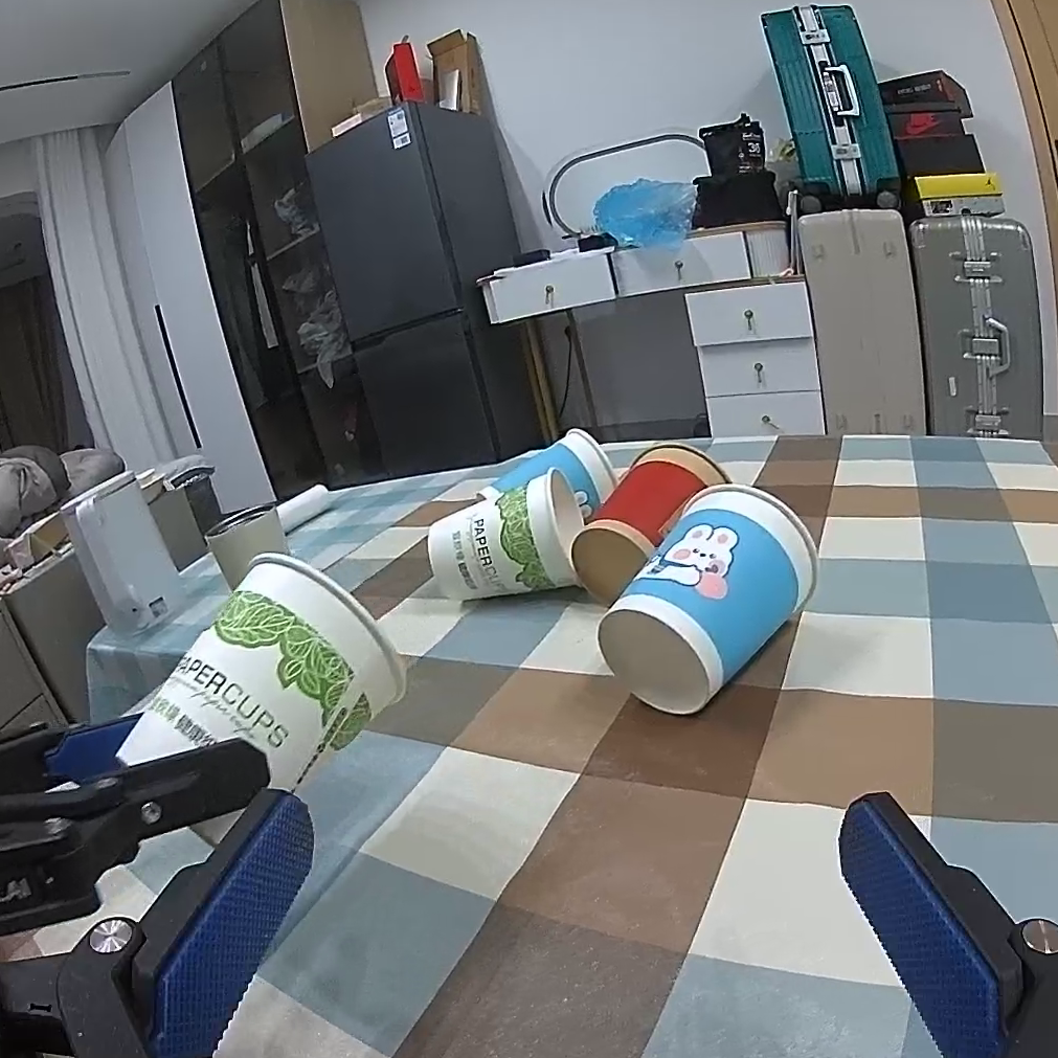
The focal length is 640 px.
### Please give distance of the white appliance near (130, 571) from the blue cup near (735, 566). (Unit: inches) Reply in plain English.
That's roughly 35.2in.

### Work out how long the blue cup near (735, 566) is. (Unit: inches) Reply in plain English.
About 4.2in, I think.

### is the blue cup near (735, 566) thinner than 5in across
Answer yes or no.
yes

